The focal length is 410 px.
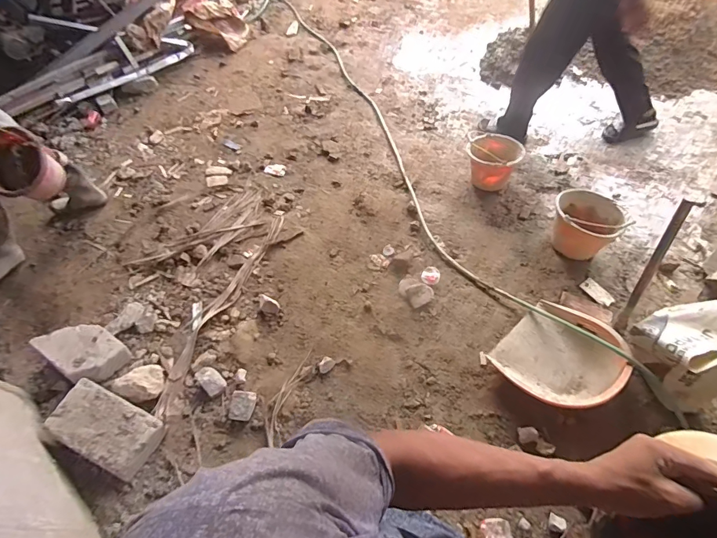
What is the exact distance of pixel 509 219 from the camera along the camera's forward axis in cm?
203.0

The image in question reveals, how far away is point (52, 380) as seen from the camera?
176.5 cm

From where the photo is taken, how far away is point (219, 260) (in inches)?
78.57

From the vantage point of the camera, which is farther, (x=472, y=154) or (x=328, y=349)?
(x=472, y=154)

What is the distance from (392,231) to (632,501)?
65.94 inches

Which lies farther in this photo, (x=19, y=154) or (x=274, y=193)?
(x=274, y=193)

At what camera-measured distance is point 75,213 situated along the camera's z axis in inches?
86.80

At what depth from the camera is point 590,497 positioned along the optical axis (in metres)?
0.424

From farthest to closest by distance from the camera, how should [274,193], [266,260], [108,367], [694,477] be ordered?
[274,193] → [266,260] → [108,367] → [694,477]

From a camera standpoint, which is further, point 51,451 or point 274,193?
point 274,193

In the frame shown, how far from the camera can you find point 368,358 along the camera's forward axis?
5.423ft

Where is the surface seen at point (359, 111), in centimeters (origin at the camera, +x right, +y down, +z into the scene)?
(0.9, -100.9, 263.1)

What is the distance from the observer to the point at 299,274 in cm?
191.0

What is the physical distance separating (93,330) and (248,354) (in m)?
0.611

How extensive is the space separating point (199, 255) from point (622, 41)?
2.259 m

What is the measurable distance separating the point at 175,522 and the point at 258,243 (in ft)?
6.185

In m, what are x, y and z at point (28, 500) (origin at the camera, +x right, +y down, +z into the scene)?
(-0.939, 0.659, 1.230)

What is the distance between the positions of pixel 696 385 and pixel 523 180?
4.089 ft

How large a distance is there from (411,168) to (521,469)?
6.557 ft

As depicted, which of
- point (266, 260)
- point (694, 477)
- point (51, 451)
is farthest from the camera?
point (266, 260)

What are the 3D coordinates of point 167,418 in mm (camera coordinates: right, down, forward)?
(-703, 554, 1561)

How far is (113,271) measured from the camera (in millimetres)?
1974

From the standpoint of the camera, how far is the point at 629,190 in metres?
2.061
